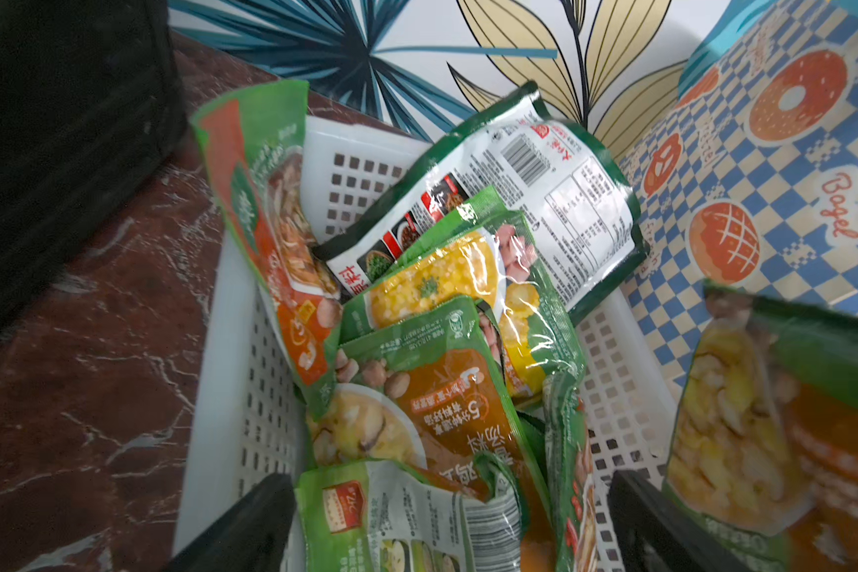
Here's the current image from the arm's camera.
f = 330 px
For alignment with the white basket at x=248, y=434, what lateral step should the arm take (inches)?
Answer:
left 3.2 in
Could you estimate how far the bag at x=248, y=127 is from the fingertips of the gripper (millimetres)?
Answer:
165 mm
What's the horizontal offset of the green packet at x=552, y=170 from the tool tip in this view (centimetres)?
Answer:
right 7.1 cm
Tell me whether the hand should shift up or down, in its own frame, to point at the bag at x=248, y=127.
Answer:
up
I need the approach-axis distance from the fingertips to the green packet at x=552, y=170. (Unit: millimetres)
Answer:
181 mm
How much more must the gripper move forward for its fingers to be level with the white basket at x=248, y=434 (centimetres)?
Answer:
3.4 cm
